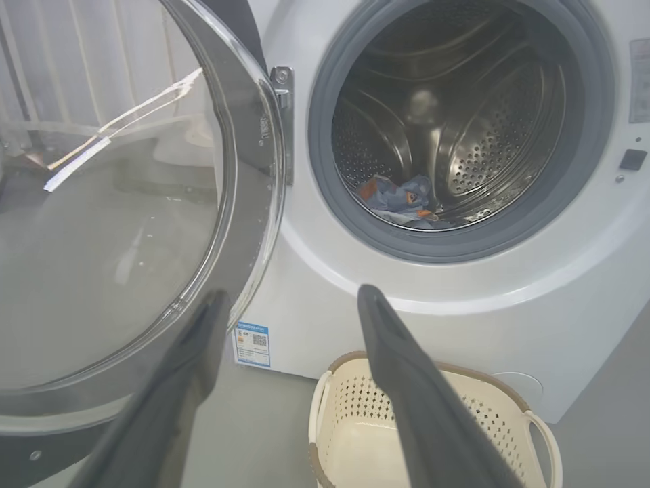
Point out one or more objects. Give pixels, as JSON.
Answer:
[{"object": "door", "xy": [73, 224]}]

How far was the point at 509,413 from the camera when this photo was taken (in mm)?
487

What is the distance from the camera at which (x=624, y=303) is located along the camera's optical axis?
1.465 feet

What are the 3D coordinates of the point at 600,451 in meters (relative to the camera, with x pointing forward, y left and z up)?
(0.559, -0.481, -0.362)

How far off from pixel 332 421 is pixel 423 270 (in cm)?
29.3

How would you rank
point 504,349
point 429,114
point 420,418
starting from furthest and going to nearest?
point 429,114, point 504,349, point 420,418

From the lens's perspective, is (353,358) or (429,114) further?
(429,114)

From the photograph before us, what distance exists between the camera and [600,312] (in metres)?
0.459

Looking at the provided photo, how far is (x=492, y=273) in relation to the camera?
18.88 inches

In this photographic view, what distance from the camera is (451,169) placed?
2.528ft

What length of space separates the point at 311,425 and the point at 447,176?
23.96 inches

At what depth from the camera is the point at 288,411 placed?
58.8 cm

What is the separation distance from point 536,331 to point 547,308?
0.044m

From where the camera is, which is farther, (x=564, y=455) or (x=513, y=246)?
(x=564, y=455)

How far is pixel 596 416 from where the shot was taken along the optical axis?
62.4 cm

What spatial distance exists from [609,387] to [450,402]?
0.890 metres

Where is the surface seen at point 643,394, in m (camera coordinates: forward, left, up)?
(0.676, -0.665, -0.312)

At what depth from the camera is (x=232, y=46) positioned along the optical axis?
27.8 centimetres
